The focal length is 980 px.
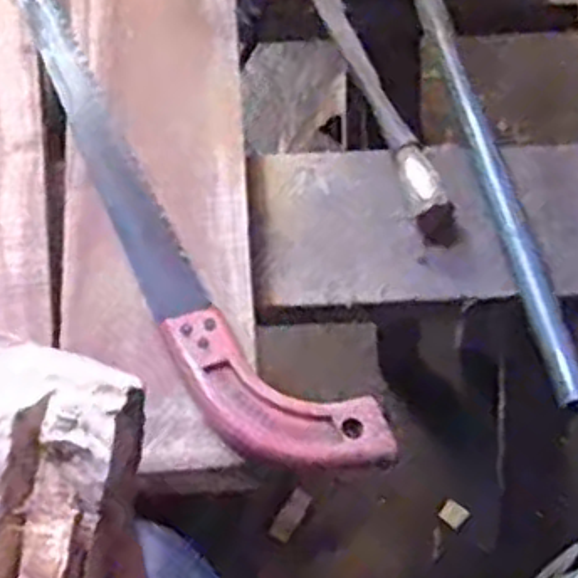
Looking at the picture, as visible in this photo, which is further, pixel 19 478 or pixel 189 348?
pixel 189 348

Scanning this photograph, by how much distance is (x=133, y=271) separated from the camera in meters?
0.623

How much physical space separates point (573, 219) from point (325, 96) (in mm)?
724

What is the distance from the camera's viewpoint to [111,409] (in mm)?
273

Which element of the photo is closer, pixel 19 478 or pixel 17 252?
pixel 19 478

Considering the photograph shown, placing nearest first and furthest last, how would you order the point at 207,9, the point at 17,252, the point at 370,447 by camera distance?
the point at 370,447 < the point at 17,252 < the point at 207,9

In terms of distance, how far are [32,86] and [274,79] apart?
2.500 feet

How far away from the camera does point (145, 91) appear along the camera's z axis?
70.1 centimetres

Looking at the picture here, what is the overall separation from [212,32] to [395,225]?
0.205 metres

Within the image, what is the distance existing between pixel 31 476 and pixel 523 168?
54.7cm

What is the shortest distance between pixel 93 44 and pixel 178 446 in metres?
0.333

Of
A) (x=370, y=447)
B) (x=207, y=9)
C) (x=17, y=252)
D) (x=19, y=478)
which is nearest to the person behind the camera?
(x=19, y=478)

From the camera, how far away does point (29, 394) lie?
27.4cm

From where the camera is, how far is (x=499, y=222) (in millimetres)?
676

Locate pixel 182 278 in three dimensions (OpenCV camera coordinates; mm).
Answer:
(-69, -7, 623)

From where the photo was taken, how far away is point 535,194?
0.723 metres

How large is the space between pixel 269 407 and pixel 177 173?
19.1 centimetres

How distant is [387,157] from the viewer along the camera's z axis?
72.0cm

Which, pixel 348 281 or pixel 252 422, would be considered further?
pixel 348 281

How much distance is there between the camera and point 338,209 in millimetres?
691

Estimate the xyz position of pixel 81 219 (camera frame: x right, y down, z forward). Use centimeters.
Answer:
(-14.0, -4.7, 64.6)

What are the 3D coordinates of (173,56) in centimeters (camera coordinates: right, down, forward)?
(-8.6, -17.2, 72.0)

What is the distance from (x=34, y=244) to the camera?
0.632 m
